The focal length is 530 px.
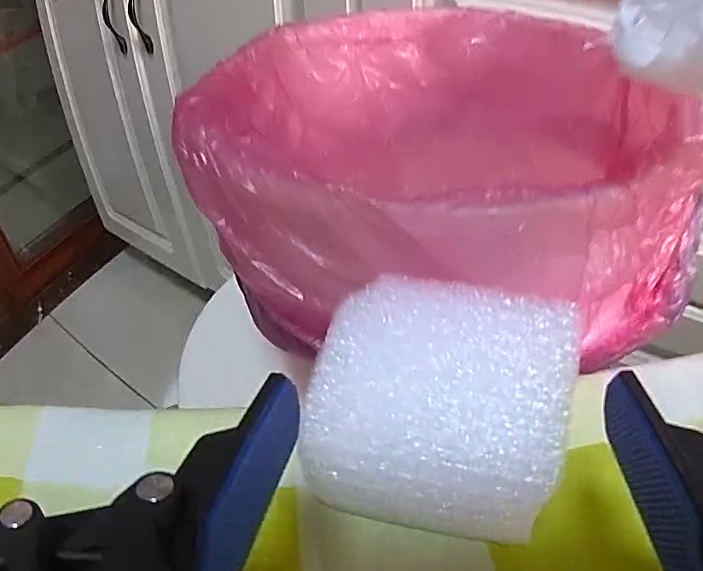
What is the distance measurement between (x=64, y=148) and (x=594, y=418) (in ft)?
4.333

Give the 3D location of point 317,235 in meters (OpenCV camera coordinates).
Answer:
(-0.010, -0.015, 0.160)

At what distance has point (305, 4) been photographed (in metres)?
0.453

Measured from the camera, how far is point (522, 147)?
328 millimetres

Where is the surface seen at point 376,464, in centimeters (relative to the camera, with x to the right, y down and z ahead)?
(0.5, 4.4, 12.4)

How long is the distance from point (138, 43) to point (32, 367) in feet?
2.451

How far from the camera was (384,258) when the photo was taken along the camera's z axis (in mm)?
157

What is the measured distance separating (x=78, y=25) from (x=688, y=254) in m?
0.892

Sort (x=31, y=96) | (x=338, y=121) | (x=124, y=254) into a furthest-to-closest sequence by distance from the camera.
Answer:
(x=124, y=254)
(x=31, y=96)
(x=338, y=121)

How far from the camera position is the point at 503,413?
4.85 inches

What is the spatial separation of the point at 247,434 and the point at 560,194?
0.366ft

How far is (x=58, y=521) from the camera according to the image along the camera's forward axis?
0.079 metres

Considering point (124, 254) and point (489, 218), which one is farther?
point (124, 254)

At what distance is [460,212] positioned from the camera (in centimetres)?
14.6

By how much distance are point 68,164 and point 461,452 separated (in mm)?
1333

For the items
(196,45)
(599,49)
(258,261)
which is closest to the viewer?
(258,261)

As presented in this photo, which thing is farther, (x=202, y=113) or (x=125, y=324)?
(x=125, y=324)

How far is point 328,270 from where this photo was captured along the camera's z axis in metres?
0.169

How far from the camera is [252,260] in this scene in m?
0.192

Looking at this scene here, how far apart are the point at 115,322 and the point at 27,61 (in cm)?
62.1

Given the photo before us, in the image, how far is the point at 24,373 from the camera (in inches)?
39.16

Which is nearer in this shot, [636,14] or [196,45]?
[636,14]

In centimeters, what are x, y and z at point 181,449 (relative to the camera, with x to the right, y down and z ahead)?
(-6.2, 5.8, 17.6)
